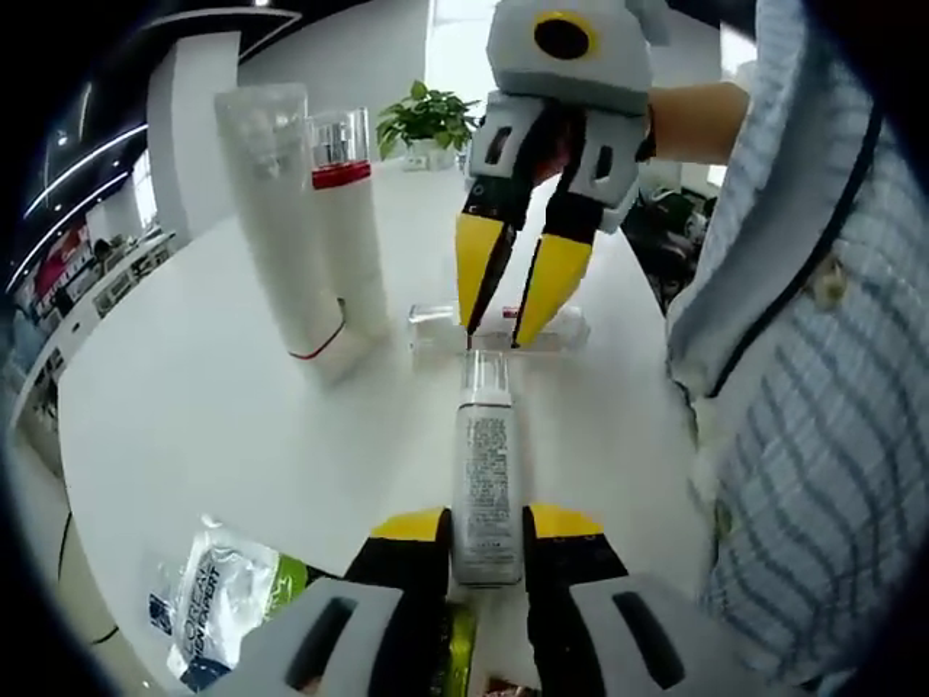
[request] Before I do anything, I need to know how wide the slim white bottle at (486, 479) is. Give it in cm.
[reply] 2.7
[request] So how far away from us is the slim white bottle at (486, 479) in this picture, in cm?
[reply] 11.7
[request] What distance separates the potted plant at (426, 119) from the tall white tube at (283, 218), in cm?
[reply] 113.2
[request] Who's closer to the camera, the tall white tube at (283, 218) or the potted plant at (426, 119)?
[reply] tall white tube
